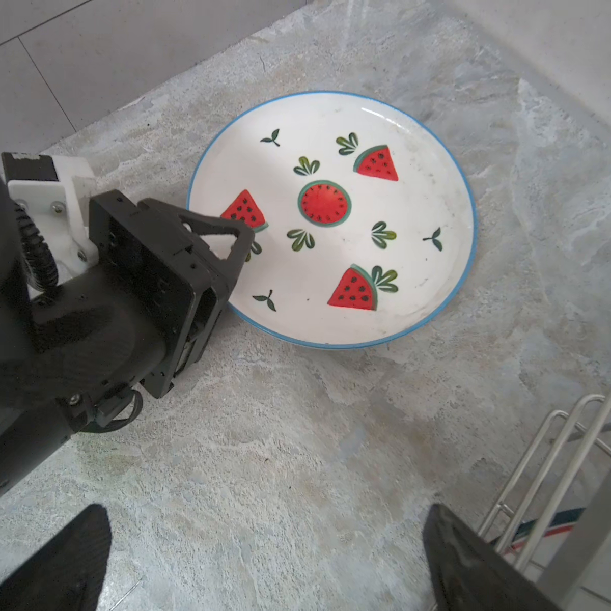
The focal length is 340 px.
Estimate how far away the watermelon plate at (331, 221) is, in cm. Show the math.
Actual size ≈ 20.1 cm
Edge pixels: (285, 96), (389, 340)
Size in pixels = √((389 - 285)² + (340 - 96)²) = 265 px
Distance from the camera = focal length · actual size / size in pixels = 340 · 20.1 / 265 = 25.8 cm
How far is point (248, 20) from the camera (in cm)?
39.2
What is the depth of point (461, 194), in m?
0.252
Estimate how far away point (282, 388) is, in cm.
23.2
